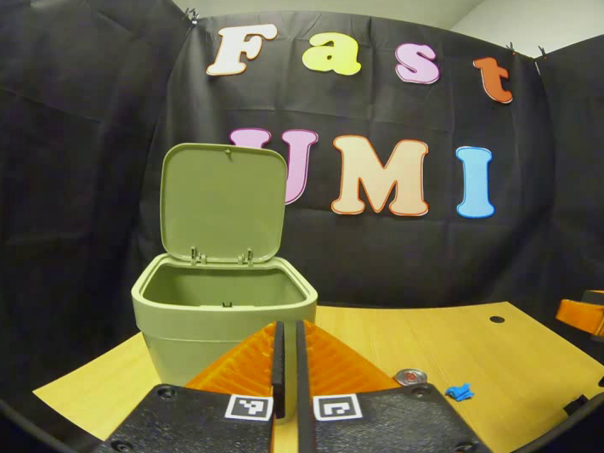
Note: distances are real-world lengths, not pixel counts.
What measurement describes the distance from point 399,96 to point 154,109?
3.003 ft

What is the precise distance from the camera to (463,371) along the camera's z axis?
0.430 meters

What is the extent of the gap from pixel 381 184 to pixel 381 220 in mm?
137

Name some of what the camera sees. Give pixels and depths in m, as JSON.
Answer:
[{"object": "bin", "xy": [222, 314], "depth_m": 0.245}]

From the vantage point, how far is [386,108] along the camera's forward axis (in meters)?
0.830

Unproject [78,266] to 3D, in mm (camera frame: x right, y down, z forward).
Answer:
(-653, 156, 581)

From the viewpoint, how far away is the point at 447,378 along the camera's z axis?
42.0cm

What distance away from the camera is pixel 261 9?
0.785m

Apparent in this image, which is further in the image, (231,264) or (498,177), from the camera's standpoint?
(498,177)

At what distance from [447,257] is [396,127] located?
0.561 metres

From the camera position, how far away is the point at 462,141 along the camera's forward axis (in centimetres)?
80.4

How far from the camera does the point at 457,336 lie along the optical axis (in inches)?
22.83

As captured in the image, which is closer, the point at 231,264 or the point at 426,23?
the point at 231,264

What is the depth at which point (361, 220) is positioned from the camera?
888mm

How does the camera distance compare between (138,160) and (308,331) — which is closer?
(308,331)

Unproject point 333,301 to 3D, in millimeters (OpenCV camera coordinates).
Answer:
(114, 311, 940)

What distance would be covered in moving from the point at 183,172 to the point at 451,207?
0.862m

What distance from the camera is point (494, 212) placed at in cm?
82.4
